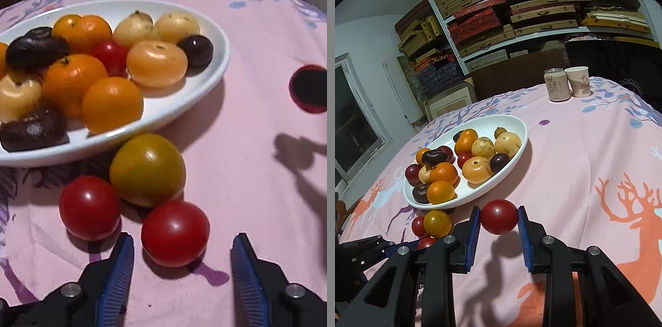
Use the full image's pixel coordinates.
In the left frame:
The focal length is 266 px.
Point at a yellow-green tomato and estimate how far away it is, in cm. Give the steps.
Location: (148, 169)
Endpoints: (112, 185), (181, 155)
Apparent size = √((181 − 112)² + (185 − 155)²) = 75 px
Actual size ≈ 3.6 cm
Depth = focal length × actual size ÷ apparent size = 266 × 3.6 ÷ 75 = 12.8 cm
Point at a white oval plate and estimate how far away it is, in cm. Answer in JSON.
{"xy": [208, 81], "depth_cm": 15.1}
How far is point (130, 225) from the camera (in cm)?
13.4
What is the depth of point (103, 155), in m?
0.157
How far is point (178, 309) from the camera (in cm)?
10.9
